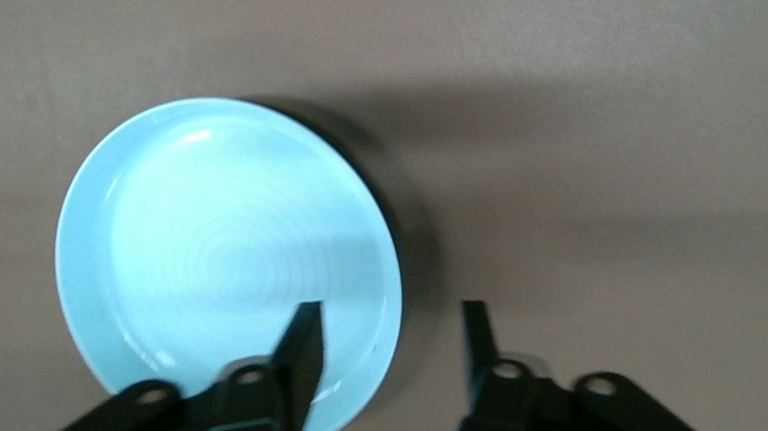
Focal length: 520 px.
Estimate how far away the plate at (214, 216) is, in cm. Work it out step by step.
True size ≈ 17.8 cm
Opposite edges: (62, 212), (401, 311)
Size in pixels = √((401 - 62)² + (311 - 212)²) = 353 px
Depth = focal length × true size / size in pixels = 520 × 17.8 / 353 = 26.2 cm
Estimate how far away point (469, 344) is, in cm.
13.1
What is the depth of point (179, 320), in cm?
27.6
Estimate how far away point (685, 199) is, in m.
0.23
